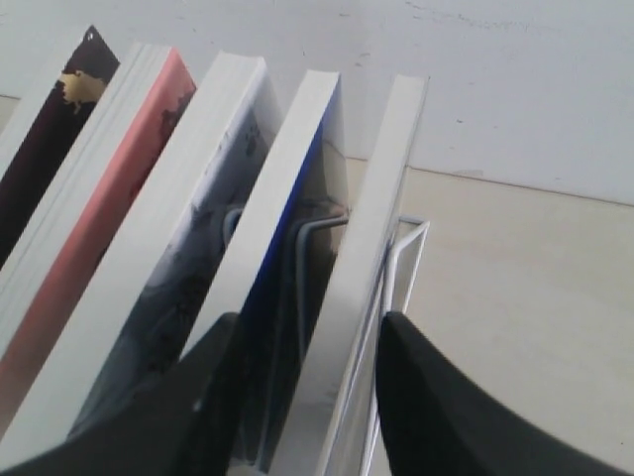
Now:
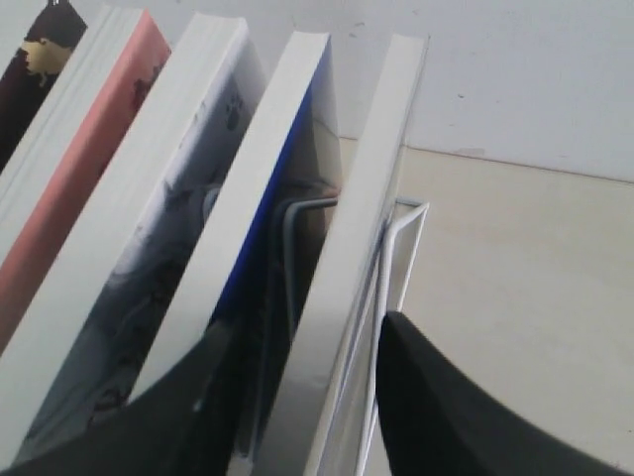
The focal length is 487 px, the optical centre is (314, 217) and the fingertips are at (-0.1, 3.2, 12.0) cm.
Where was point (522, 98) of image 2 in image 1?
[518, 124]
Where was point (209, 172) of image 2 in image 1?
[229, 194]
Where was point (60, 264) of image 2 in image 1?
[101, 273]
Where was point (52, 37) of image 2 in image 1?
[86, 69]
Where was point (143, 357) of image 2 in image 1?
[167, 364]
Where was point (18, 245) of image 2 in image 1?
[60, 259]
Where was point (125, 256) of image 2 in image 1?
[156, 270]
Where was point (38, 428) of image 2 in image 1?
[77, 426]
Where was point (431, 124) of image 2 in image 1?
[432, 146]
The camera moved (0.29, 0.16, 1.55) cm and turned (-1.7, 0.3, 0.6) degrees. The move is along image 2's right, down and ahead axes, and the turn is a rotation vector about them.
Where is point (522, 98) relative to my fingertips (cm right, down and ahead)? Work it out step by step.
Match in image 1: (518, 124)
Lens distortion: small, but the shift is too small to rely on once the turn is undone
Estimated depth ≈ 28.1 cm
Right of the camera = (x - centre x) * depth / focal length = (522 - 314) * 28.1 / 487 = 12.0 cm
Down from the camera = (y - centre y) * depth / focal length = (98 - 217) * 28.1 / 487 = -6.9 cm
Offset = (right, down, depth) - fingertips = (12.0, -6.9, 28.1) - (-0.1, 3.2, 12.0) = (12.1, -10.1, 16.1) cm
Is that point where the fingertips would close? no
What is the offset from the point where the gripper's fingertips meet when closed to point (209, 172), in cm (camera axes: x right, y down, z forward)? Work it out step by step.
Match in image 1: (229, 194)
Lens distortion: small
Corrected for the turn = (229, 194) rotated by (1.7, -0.3, -0.6) degrees = (226, 180)
Shift in x = 226 - 209 = 17 px
Pixels from centre = 226 - 314 = -88 px
Depth = (focal length * move right - pixels from centre * move ahead) / shift = (487 * 0.29 - (-88) * 1.55) / 17 = (141.23 - (-136.4)) / 17 = 277.63 / 17 = 16.3 cm
Right of the camera = (x - centre x) * depth / focal length = (209 - 314) * 16.3 / 487 = -3.5 cm
Down from the camera = (y - centre y) * depth / focal length = (172 - 217) * 16.3 / 487 = -1.5 cm
Offset = (right, down, depth) - fingertips = (-3.5, -1.5, 16.3) - (-0.1, 3.2, 12.0) = (-3.4, -4.7, 4.3) cm
Is that point where the fingertips would close? no
